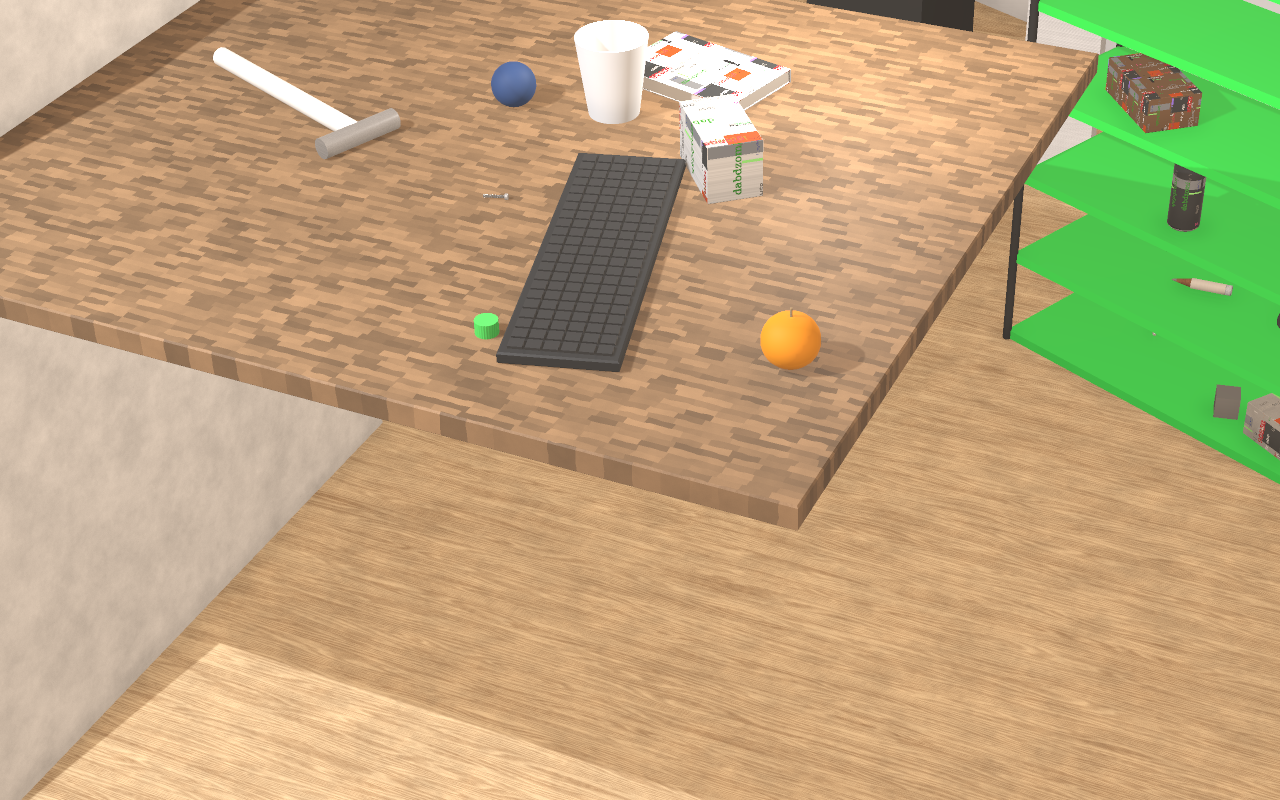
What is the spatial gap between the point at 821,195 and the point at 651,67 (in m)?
0.362

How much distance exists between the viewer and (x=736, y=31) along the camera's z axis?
2876mm

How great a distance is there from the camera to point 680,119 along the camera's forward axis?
2.566 meters

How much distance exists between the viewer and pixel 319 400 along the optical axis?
224.6cm

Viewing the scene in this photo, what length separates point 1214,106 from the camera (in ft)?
11.747

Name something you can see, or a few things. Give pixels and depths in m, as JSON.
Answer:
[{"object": "cap", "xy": [486, 326], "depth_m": 2.276}, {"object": "ball", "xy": [513, 84], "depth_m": 2.677}]

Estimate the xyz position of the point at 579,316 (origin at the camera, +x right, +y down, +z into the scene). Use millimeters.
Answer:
(-64, -88, 2286)

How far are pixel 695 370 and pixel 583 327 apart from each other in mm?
132

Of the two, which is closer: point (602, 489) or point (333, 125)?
point (333, 125)

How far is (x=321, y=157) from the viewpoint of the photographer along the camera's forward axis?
2621 mm

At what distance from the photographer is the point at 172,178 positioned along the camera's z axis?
2.590m

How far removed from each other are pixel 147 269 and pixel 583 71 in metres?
0.589

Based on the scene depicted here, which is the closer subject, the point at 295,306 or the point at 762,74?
the point at 295,306

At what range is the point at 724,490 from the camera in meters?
2.066

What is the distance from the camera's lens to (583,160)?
2.564 m

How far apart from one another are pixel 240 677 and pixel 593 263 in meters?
1.178

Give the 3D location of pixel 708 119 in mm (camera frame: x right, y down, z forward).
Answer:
(80, -327, 2518)

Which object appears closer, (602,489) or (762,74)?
(762,74)
